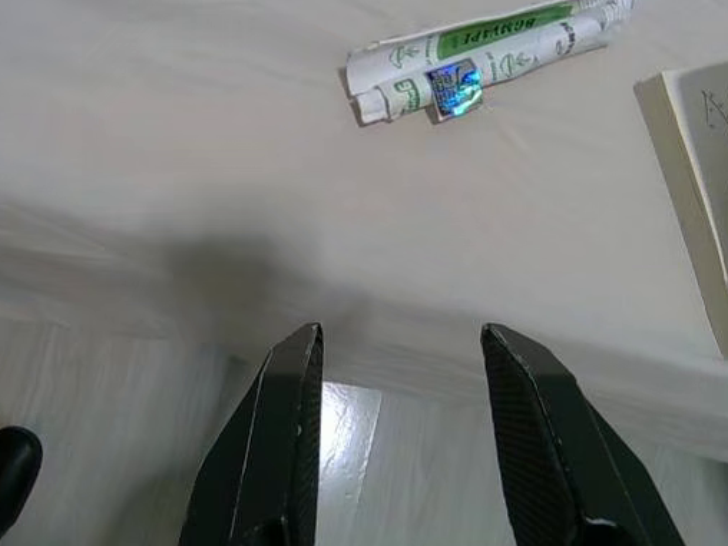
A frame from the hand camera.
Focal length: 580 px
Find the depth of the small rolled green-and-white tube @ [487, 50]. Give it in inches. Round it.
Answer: Approximately 12 in.
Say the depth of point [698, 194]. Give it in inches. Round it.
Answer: Approximately 12 in.
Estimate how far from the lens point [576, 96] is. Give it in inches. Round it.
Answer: Approximately 12 in.
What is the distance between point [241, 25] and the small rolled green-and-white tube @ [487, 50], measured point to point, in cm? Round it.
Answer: Approximately 13 cm.
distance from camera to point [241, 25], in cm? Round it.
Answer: Approximately 29 cm.
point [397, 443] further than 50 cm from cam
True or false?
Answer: True.
